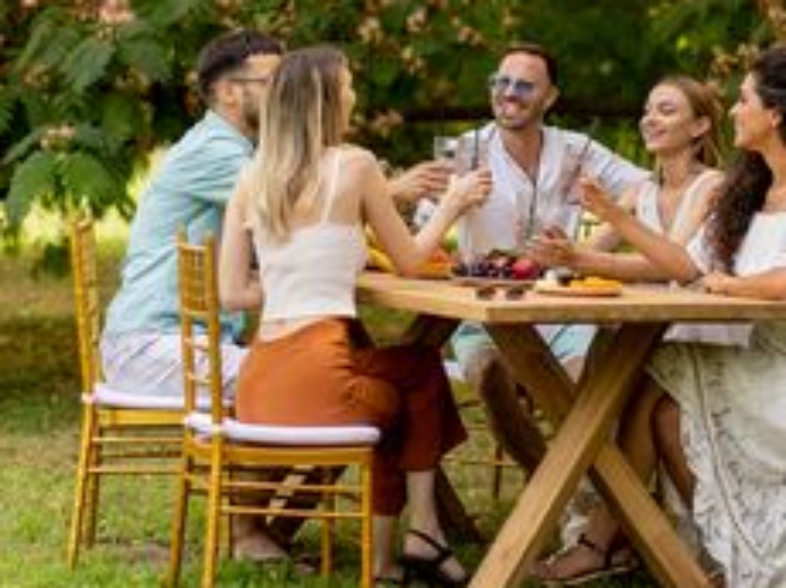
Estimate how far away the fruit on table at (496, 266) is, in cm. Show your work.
Opposite edges: (453, 268), (541, 269)
Actual size ≈ 25.2 cm
Size in pixels = √((541 - 453)² + (269 - 268)²) = 88 px
Focal length ≈ 2600 px
Depth = focal length × actual size / size in pixels = 2600 × 25.2 / 88 = 744.5 cm
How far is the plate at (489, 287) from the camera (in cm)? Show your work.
Opposite edges: (445, 281), (533, 284)
Actual size ≈ 23.4 cm
Size in pixels = √((533 - 445)² + (284 - 281)²) = 88 px
Depth = focal length × actual size / size in pixels = 2600 × 23.4 / 88 = 691.4 cm
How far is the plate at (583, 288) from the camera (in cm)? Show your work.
Opposite edges: (533, 287), (622, 287)
Actual size ≈ 23.8 cm
Size in pixels = 622 - 533 = 89 px
Depth = focal length × actual size / size in pixels = 2600 × 23.8 / 89 = 695.3 cm
